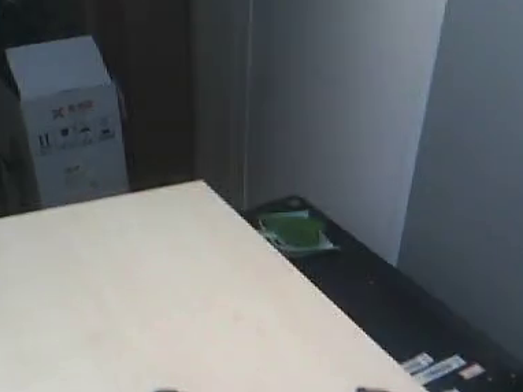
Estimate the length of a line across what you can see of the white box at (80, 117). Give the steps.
Actual size: about 21.5 cm
Edge pixels: (23, 129), (120, 110)
Apparent size = sqrt((120 - 23)^2 + (129 - 110)^2) = 99 px
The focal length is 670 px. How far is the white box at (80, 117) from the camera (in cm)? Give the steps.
Depth = focal length * actual size / apparent size = 670 * 21.5 / 99 = 145.5 cm
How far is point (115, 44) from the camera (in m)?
1.627
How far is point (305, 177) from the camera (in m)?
1.362
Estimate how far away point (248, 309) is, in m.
0.652
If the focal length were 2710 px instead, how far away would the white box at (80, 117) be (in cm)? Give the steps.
Depth = focal length * actual size / apparent size = 2710 * 21.5 / 99 = 588.5 cm
